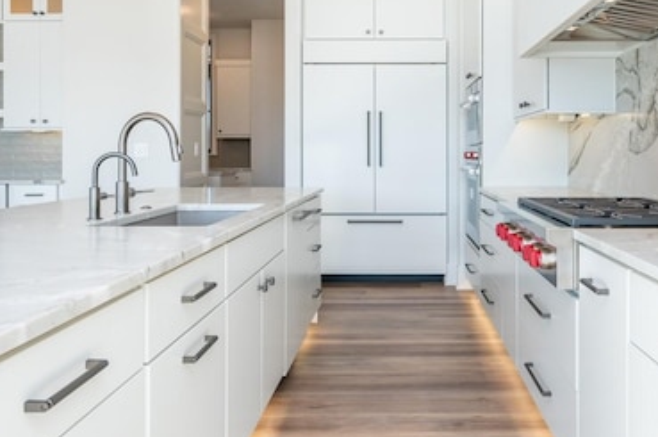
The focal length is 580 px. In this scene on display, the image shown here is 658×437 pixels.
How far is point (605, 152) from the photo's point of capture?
9.20 feet

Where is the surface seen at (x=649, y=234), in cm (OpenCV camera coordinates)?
(83, 4, 142)

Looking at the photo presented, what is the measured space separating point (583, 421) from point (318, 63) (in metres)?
3.51

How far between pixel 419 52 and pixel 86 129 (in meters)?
2.66

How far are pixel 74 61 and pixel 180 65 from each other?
0.82m

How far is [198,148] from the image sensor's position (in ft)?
16.8

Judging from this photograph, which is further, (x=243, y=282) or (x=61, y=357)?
(x=243, y=282)

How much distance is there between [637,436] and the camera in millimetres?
1167

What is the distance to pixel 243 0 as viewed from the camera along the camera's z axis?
648cm

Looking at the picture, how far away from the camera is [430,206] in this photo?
4481mm

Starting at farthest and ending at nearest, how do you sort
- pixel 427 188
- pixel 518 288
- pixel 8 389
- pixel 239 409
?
pixel 427 188
pixel 518 288
pixel 239 409
pixel 8 389

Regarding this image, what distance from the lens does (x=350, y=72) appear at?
14.6 feet

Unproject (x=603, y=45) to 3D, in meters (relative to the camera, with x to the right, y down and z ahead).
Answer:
(1.30, -0.82, 2.55)

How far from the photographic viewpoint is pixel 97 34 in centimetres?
459

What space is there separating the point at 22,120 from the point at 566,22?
176 inches

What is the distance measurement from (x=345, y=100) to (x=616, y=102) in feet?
7.35

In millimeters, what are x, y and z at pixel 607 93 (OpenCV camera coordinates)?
(1396, -622, 2713)

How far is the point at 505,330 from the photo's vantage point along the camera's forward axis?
102 inches

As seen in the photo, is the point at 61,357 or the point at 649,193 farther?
the point at 649,193

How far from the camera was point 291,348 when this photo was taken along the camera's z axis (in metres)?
2.57

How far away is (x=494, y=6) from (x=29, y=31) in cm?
372

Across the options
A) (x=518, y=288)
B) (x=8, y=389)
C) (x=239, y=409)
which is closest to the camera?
(x=8, y=389)

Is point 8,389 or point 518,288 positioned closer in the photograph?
point 8,389
